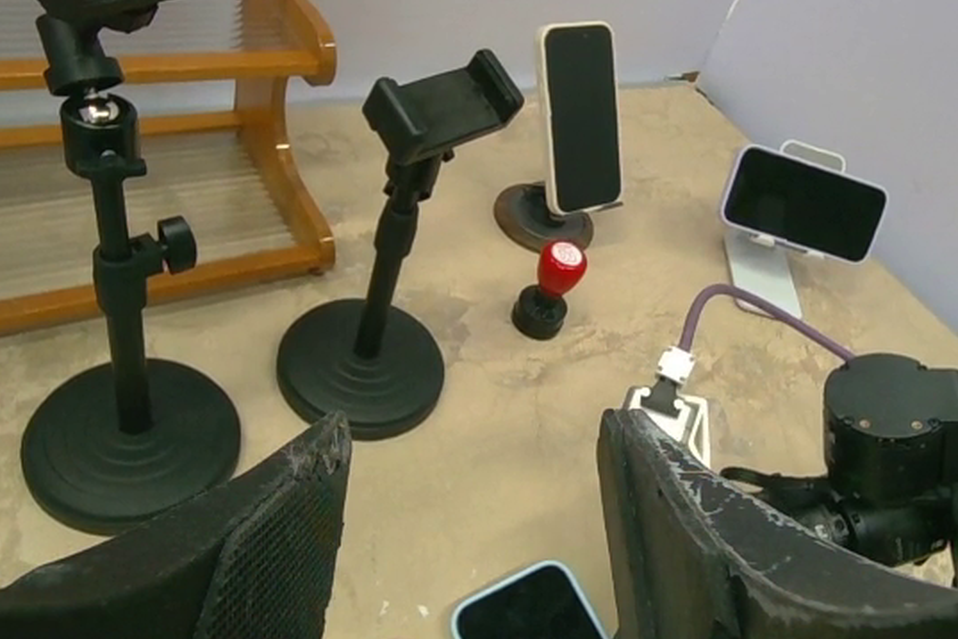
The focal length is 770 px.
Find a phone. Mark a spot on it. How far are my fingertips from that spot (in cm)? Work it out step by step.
Where the fingertips would meet: pixel (490, 426), depth ≈ 14.8 cm
Phone: pixel (578, 84), depth ≈ 61.1 cm
Forward = object depth − fingertip depth = 61.1 − 14.8 = 46.3 cm
Right of the fingertips ≈ 4.6 cm
Down from the fingertips ≈ -19.3 cm
Straight-line distance = √(forward² + right² + down²) = √(46.3² + 4.6² + (-19.3)²) = 50.4 cm
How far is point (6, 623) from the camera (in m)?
0.05
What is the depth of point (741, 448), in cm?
58.3
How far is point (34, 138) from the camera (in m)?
0.57
